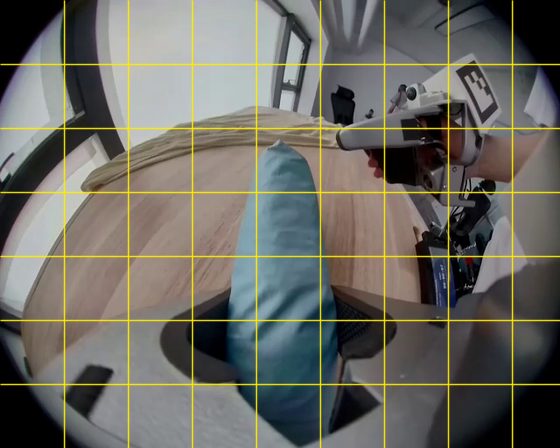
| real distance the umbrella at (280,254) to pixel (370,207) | 0.21 meters |
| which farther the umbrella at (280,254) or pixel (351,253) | pixel (351,253) |
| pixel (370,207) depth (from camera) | 0.21 meters |
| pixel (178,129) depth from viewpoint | 0.30 meters |
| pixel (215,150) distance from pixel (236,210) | 0.18 meters |
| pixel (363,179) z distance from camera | 0.27 meters |
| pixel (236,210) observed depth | 0.16 meters |
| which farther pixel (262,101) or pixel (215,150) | pixel (262,101) |
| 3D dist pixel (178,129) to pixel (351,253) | 0.55 meters |
